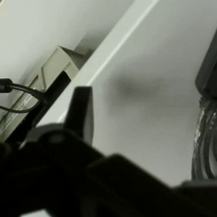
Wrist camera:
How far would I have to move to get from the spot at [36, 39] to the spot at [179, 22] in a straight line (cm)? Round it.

36 cm

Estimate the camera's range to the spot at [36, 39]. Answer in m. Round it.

0.50 m

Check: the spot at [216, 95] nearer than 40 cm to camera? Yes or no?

yes

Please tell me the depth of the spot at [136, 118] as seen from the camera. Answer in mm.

198 mm

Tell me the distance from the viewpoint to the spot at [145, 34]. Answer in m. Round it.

0.17 m

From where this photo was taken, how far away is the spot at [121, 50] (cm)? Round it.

18 cm

